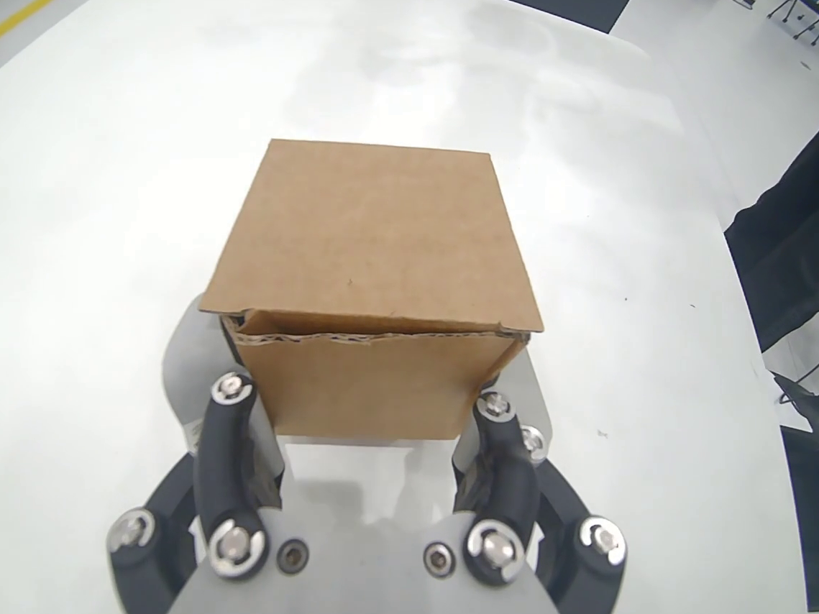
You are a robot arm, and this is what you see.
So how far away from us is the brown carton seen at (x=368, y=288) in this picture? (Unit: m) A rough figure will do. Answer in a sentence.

From where the picture was taken, the brown carton seen at (x=368, y=288) is about 0.09 m away.

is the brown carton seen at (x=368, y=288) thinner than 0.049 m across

nope

